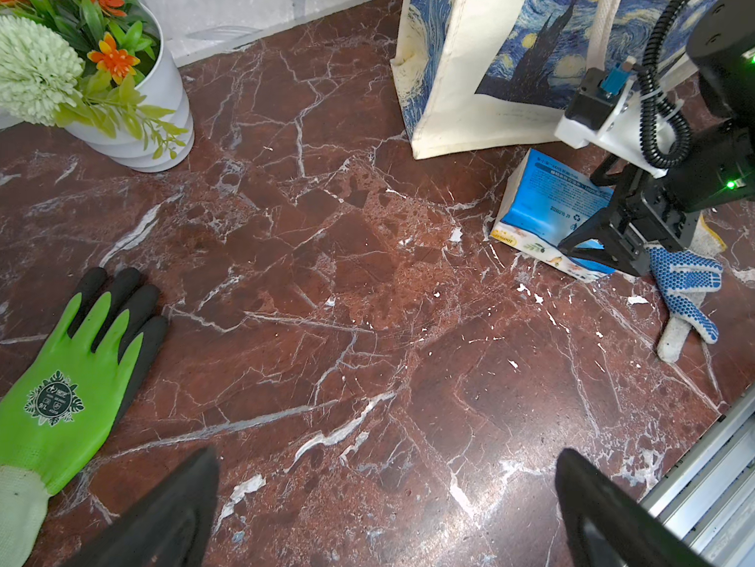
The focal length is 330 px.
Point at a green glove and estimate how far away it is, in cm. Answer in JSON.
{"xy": [38, 438], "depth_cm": 29.0}
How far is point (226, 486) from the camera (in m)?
0.311
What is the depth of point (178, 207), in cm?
38.2
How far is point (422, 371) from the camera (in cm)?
36.4
